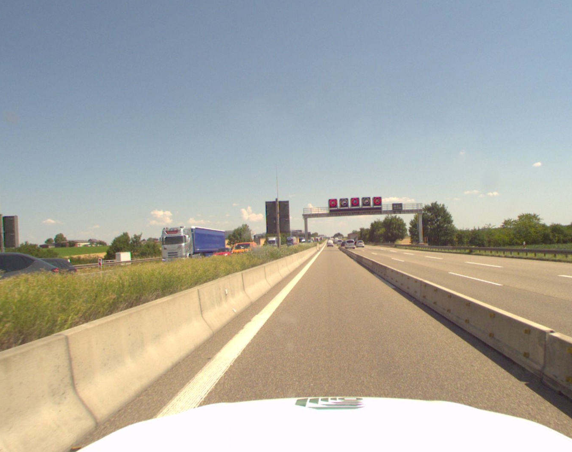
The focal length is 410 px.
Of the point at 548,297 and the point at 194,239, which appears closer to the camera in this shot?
the point at 548,297

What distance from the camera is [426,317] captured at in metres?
7.93

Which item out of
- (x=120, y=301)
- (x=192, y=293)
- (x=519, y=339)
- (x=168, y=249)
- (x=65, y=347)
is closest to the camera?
(x=65, y=347)

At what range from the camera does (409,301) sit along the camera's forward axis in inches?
404

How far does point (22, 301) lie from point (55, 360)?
3.77 ft

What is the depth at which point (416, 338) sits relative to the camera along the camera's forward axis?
6.28 meters

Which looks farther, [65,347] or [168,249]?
[168,249]

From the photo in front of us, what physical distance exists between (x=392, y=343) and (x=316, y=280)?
11.0 metres

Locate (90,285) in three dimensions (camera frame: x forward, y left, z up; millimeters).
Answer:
(5486, 2448, -743)

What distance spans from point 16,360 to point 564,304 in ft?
33.3

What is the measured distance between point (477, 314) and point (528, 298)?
16.4ft

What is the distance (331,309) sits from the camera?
929cm

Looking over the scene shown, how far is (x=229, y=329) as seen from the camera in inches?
296

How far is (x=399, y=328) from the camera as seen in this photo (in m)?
6.97

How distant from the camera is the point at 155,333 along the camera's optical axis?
524cm

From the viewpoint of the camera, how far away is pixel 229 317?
8.37m

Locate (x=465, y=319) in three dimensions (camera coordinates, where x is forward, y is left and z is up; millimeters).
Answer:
(6364, -2903, -1470)

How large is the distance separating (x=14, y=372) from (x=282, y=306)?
23.8ft

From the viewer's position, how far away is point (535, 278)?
15.0m

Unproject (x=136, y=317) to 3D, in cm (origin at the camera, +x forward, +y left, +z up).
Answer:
(487, 167, -103)

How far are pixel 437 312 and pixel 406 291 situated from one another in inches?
137

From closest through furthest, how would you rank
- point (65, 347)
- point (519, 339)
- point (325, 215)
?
point (65, 347), point (519, 339), point (325, 215)

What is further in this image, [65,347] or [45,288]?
[45,288]
